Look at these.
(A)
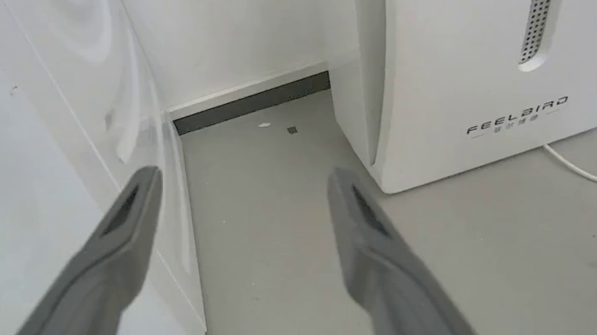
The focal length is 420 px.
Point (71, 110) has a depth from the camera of 29.0 cm.
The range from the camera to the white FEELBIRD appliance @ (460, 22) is 47.1 cm.
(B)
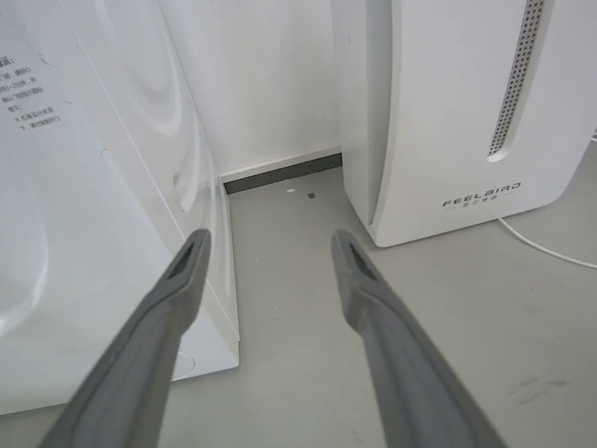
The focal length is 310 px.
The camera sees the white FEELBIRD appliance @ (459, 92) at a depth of 42.4 cm.
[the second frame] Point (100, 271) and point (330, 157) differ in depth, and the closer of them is point (100, 271).
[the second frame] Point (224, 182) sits 85.9 cm from the camera.
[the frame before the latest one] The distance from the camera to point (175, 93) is 83.7 cm.
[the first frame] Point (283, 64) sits 85.3 cm from the camera.
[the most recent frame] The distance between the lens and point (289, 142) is 82.4 cm.
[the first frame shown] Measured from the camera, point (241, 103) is 89.0 cm away.
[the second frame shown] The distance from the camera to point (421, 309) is 54.4 cm.
